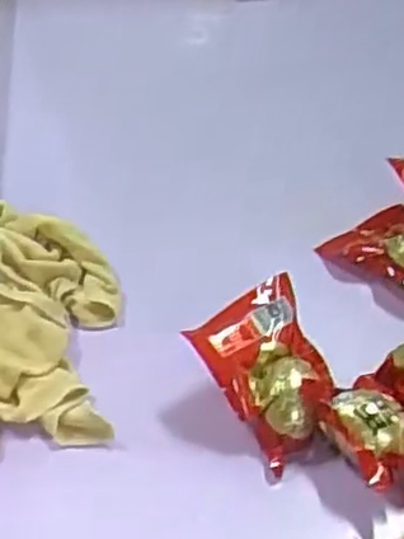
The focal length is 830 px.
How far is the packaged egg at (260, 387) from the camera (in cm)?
56.1
